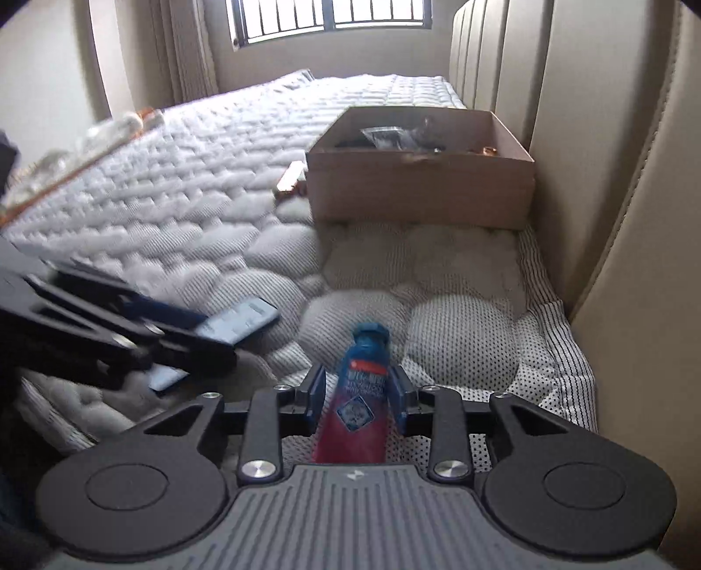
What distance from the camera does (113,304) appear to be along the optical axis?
148 millimetres

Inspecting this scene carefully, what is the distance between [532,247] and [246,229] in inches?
10.63

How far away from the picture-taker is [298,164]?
0.40 m

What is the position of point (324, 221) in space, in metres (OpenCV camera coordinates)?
(-0.030, -0.071, 0.308)

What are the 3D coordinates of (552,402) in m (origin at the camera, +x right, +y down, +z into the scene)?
(0.107, 0.058, 0.148)

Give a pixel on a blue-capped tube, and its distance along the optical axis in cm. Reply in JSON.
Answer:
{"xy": [357, 403], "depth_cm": 12.9}

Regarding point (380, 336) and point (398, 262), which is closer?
point (380, 336)

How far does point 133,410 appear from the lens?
17.1 cm

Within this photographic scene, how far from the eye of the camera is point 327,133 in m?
0.31

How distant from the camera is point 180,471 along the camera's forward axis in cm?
5.0

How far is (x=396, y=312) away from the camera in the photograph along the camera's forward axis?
8.43 inches

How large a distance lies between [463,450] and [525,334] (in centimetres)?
15.5

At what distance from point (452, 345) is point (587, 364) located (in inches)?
3.47

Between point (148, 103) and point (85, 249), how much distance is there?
7.587 ft

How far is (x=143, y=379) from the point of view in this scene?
0.18m

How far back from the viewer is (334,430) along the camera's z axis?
12.2cm

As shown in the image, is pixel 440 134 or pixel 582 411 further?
pixel 440 134

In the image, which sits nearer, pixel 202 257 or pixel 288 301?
pixel 288 301
